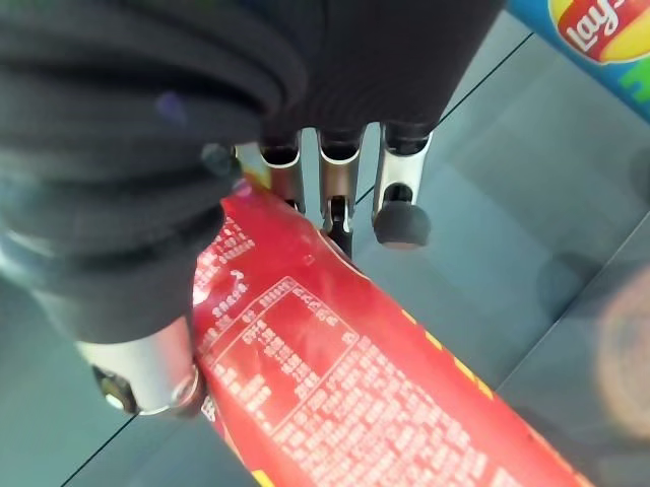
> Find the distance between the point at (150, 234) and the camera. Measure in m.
0.050 m.
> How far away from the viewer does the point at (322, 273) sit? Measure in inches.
Around 3.9 in.
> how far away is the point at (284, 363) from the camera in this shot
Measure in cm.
Somewhere near 8.5 cm.
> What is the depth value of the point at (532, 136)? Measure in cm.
The camera is 30.5 cm from the point at (532, 136).
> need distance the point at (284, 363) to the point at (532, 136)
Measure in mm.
It's about 342 mm.
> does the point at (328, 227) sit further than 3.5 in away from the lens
yes
